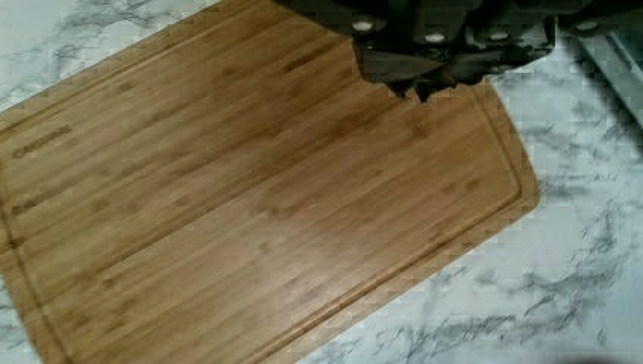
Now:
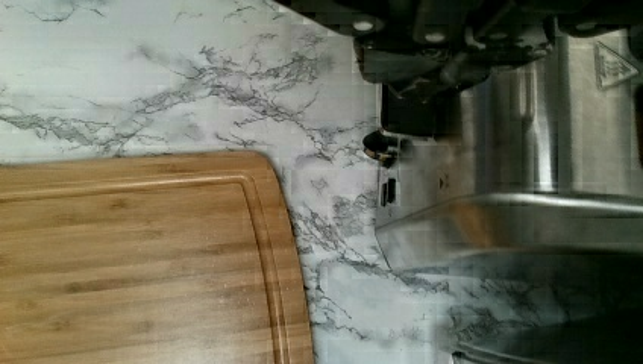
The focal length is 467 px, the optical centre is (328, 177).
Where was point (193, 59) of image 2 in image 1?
out of view
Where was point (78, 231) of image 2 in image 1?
[270, 33]
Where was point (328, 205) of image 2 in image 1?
out of view
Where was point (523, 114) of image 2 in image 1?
out of view
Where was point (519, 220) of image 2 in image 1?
out of view
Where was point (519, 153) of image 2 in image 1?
out of view
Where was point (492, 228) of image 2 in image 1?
out of view
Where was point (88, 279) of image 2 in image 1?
[295, 59]
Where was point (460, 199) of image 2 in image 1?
out of view
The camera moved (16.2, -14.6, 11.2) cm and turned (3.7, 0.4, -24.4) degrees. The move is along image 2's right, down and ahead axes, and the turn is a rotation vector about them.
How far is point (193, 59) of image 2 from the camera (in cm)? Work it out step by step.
Same point in image 1: out of view, so can't triangulate
Depth by eye ≈ 36.4 cm
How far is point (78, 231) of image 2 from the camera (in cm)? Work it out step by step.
Same point in image 1: (270, 33)
Lens distortion: small
Corrected for the turn = (270, 33) rotated by (-3.7, -0.4, 24.4) degrees = (325, 53)
Disparity in x = 325 − 78 = 247 px
Pixels from centre = 325 − 328 = -3 px
Depth = (focal length × move right − pixels from centre × move ahead) / disparity = (467 × 16.2 − (-3) × 11.2) / 247 = (7565.4 − (-33.6)) / 247 = 7599 / 247 = 30.8 cm
